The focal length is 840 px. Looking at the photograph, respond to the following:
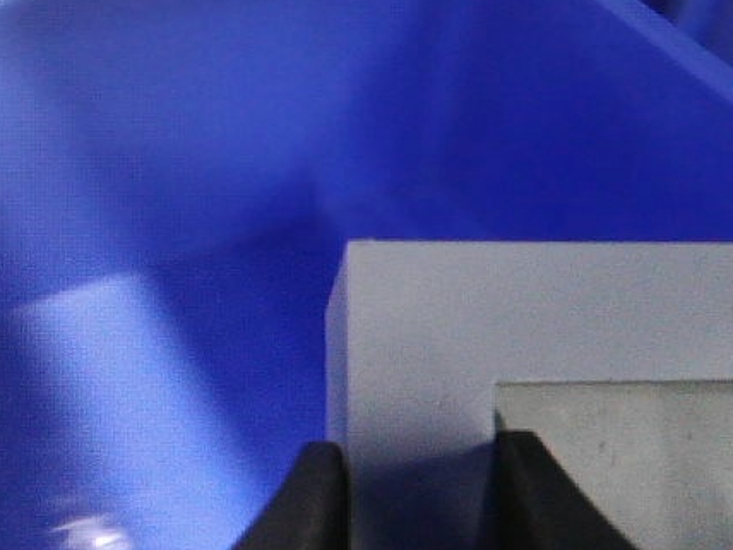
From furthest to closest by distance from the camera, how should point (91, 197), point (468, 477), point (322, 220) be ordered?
point (322, 220) > point (91, 197) > point (468, 477)

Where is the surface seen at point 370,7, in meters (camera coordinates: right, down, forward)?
(0.002, -0.128, 0.405)

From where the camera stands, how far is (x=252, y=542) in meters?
0.091

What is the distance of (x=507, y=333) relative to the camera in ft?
0.376

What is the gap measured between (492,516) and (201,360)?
331mm

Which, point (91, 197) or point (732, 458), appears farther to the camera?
point (91, 197)

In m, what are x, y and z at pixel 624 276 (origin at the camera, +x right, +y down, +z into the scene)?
(0.036, 0.000, 0.118)

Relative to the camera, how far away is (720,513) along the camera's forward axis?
12.5cm

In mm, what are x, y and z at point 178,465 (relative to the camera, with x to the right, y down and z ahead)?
(-84, 86, 386)

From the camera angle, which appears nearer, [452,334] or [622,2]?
[452,334]

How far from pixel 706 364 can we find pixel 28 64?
0.987 ft

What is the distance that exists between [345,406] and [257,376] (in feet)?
1.032

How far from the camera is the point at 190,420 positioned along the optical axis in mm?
402

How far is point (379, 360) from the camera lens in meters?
0.112

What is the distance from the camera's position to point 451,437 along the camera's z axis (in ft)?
0.365

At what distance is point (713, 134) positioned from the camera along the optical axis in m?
0.336

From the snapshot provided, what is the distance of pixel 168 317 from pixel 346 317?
34.2 centimetres

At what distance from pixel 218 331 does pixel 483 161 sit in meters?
0.173

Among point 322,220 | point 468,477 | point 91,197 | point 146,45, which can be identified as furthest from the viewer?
point 322,220

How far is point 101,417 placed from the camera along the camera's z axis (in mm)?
399

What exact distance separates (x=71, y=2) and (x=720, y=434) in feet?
0.967

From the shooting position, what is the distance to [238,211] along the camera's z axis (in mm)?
451

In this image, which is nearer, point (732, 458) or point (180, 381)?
point (732, 458)
